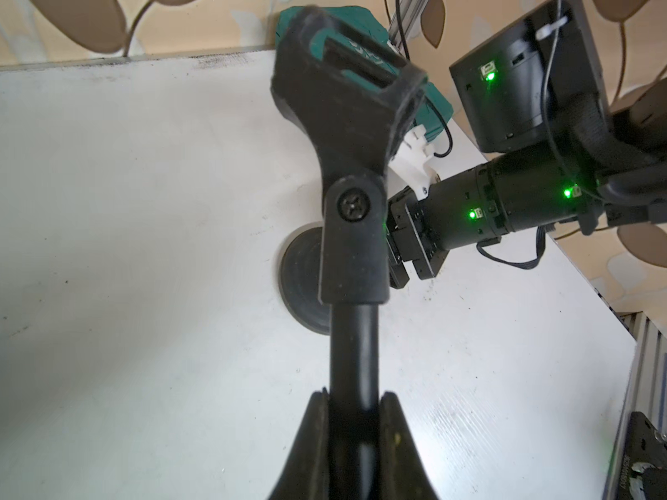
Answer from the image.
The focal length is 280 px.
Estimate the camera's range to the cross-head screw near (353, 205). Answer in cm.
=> Approximately 8.2 cm.
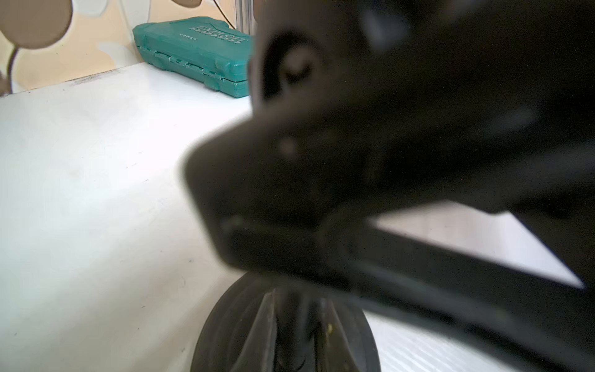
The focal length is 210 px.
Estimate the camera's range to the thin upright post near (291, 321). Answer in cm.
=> Approximately 7.1 cm.
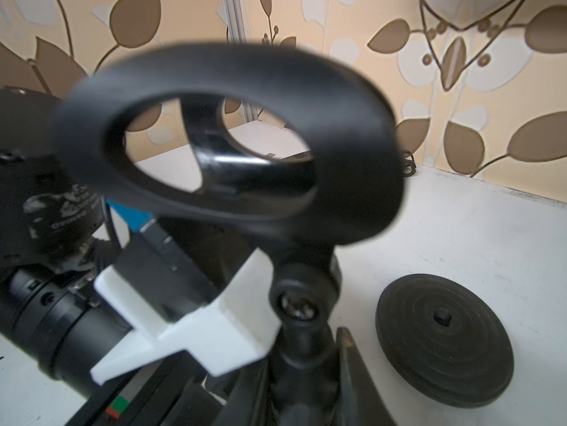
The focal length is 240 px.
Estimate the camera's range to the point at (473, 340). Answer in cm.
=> Approximately 19.7 cm.
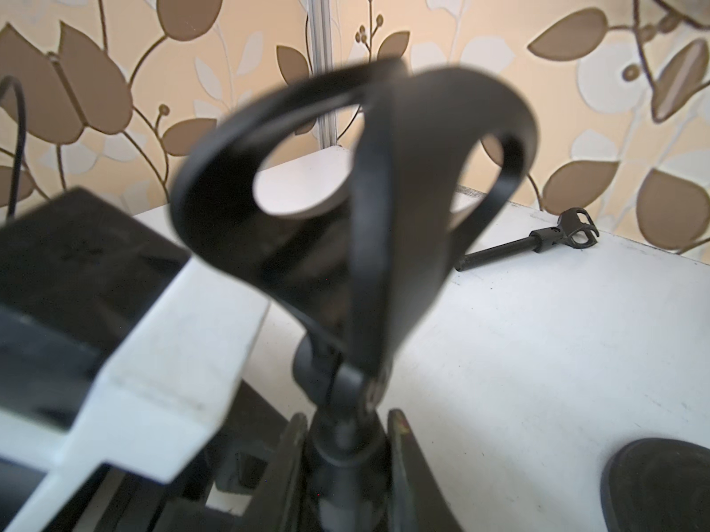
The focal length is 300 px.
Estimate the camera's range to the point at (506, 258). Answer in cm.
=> Approximately 39.0 cm.
